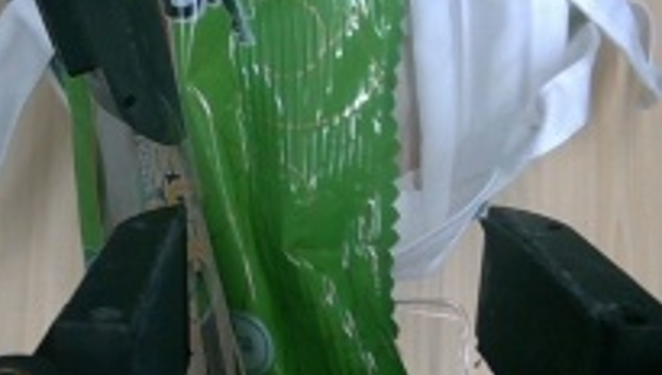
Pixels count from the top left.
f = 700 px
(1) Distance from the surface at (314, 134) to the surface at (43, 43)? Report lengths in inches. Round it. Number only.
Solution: 7
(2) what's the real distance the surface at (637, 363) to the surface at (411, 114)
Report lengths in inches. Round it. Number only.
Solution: 11
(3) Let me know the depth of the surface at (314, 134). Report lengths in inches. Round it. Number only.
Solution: 4
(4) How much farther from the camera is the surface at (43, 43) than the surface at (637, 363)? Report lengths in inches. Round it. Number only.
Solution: 6
